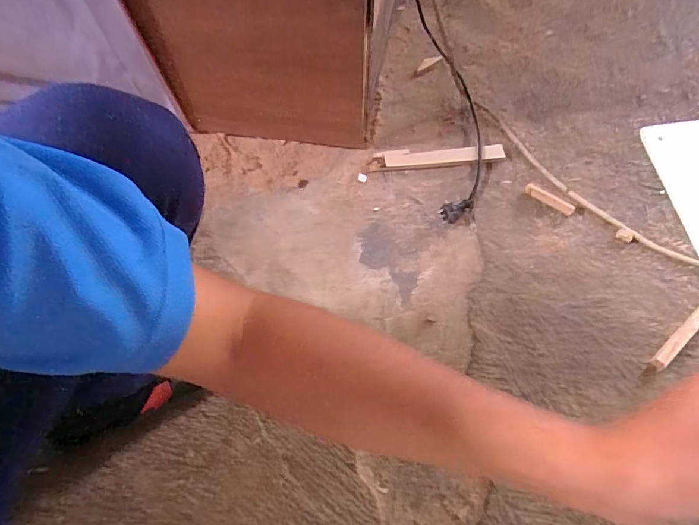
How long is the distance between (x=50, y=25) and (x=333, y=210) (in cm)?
52.4

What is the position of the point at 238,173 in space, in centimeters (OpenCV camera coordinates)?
(-20.4, -16.2, 80.3)

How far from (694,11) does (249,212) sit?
1128 mm

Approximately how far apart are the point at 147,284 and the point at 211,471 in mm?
424

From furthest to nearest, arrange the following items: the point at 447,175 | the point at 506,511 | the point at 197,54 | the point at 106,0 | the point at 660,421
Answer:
the point at 447,175 → the point at 197,54 → the point at 106,0 → the point at 506,511 → the point at 660,421

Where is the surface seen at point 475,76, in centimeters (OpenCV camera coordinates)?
(26.8, -39.4, 92.9)

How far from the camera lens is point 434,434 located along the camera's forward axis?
26.5 cm

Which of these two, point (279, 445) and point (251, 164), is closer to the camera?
point (279, 445)

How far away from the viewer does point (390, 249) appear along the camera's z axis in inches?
28.65

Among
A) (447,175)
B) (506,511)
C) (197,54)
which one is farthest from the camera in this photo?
(447,175)

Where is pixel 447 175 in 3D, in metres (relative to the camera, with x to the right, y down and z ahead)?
(0.177, -0.157, 0.792)

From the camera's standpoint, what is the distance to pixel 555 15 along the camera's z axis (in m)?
1.012

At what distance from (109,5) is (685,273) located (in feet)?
3.172

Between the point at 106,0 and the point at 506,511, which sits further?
the point at 106,0

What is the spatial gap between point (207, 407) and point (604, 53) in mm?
1062

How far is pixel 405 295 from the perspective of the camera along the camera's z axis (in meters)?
0.698

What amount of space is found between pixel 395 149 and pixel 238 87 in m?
0.297

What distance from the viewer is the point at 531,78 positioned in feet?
2.987

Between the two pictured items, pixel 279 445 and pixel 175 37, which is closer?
pixel 279 445

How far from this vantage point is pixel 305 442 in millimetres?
597

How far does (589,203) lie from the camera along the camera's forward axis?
756 mm

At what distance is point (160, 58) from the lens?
71.7 cm

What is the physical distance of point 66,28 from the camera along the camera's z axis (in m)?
0.687
